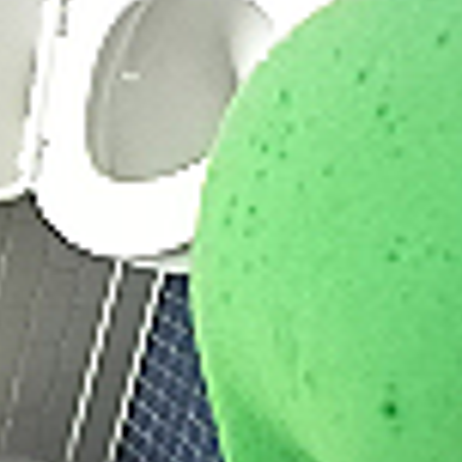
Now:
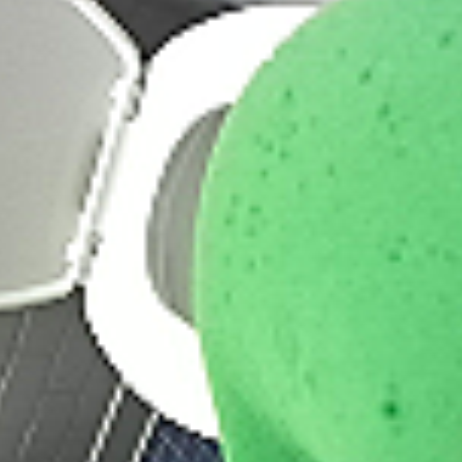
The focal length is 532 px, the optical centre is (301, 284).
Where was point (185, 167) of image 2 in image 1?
[113, 60]
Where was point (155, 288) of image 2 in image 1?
[93, 162]
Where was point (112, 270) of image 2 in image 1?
[60, 158]
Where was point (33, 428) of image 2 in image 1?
[21, 373]
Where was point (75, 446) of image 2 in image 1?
[63, 397]
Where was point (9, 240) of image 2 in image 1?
out of view
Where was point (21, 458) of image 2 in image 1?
[11, 408]
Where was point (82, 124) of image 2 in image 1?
[21, 41]
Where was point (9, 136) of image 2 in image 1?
out of view
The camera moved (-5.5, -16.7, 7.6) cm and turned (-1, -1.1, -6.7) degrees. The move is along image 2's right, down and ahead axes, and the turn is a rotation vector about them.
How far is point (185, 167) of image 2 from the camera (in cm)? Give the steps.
Match in image 1: (113, 60)
Lens distortion: small
Without the rotation = (113, 60) rotated by (1, 1.1, 6.7) degrees = (151, 30)
Disparity in y = 30 - 167 = -137 px
Pixels from centre = 30 - 284 = -254 px
Depth = (focal length * move down - pixels from centre * move ahead) / disparity = (532 * (-16.7) - (-254) * 7.6) / (-137) = (-8884.4 - (-1930.4)) / (-137) = -6954 / (-137) = 50.8 cm
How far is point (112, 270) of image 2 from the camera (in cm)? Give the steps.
Match in image 1: (60, 158)
Lens distortion: small
Without the rotation = (60, 158) rotated by (1, 1.1, 6.7) degrees = (88, 123)
Disparity in y = 123 - 270 = -147 px
Pixels from centre = 123 - 284 = -161 px
Depth = (focal length * move down - pixels from centre * move ahead) / disparity = (532 * (-16.7) - (-161) * 7.6) / (-147) = (-8884.4 - (-1223.6)) / (-147) = -7660.8 / (-147) = 52.1 cm
